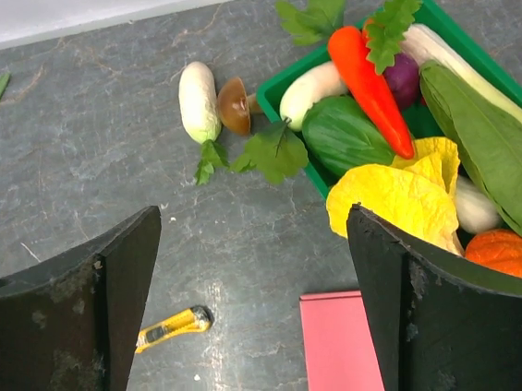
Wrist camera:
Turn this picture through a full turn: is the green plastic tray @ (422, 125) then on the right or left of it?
Right
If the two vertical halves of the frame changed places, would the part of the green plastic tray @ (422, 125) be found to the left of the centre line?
Yes
